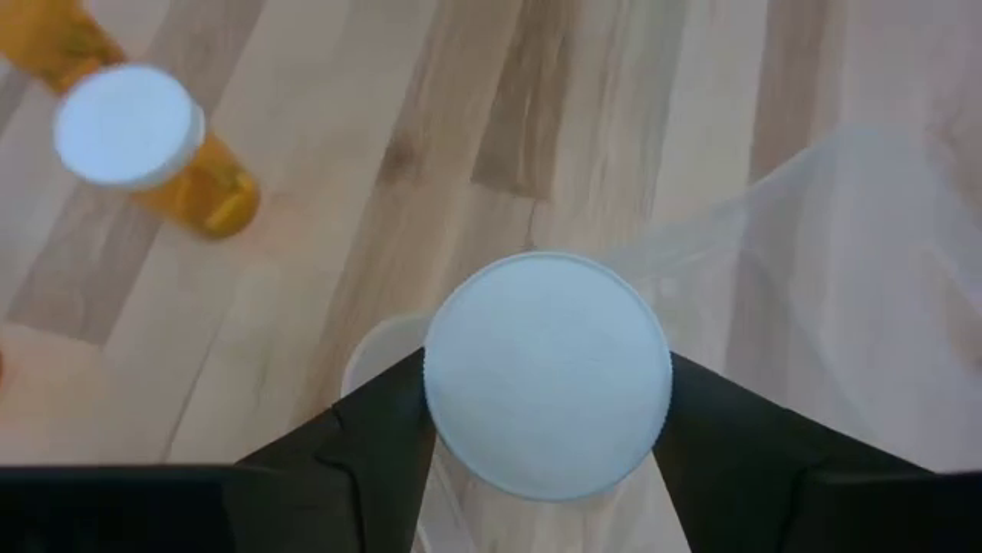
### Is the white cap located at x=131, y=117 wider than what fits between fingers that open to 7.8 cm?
Nope.

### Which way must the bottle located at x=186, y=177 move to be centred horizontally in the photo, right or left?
Right.

